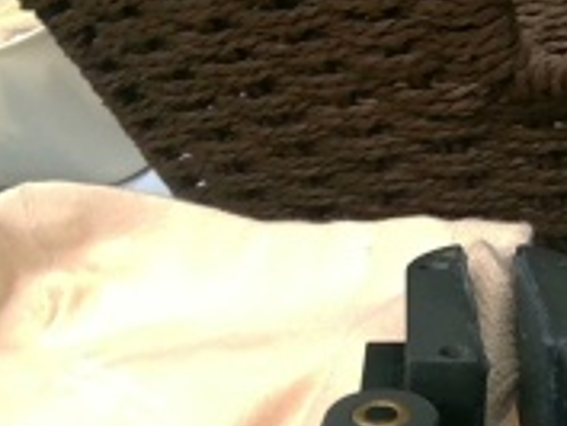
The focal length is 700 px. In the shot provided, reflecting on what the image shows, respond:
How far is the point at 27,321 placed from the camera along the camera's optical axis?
20.0cm

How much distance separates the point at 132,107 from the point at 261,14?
76mm

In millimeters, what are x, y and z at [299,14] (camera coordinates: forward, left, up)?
(173, -5, 47)

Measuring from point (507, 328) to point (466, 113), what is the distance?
0.298ft

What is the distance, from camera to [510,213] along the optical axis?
183 millimetres

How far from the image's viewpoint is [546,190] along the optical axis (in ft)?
0.57

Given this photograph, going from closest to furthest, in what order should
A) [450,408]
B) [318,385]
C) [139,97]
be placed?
[450,408], [318,385], [139,97]

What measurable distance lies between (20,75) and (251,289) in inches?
7.65

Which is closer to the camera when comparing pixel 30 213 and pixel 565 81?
pixel 565 81

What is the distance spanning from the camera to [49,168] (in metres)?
0.36

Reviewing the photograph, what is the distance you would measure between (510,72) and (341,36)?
44mm

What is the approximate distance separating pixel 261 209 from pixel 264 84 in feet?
0.17

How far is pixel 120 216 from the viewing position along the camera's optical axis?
208 millimetres

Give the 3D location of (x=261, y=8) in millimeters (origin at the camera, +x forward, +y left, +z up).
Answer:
(180, 4, 50)

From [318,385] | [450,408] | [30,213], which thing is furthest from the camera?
[30,213]

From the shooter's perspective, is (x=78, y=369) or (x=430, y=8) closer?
(x=430, y=8)

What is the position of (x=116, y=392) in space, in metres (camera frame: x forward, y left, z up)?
(0.168, 0.037, -0.041)

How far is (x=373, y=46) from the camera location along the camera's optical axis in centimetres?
17.2

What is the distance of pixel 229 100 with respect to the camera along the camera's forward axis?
0.709ft

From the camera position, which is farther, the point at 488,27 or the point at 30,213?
the point at 30,213

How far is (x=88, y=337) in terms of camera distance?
0.621ft

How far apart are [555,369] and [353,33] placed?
11.5cm

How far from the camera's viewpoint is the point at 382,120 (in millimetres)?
192
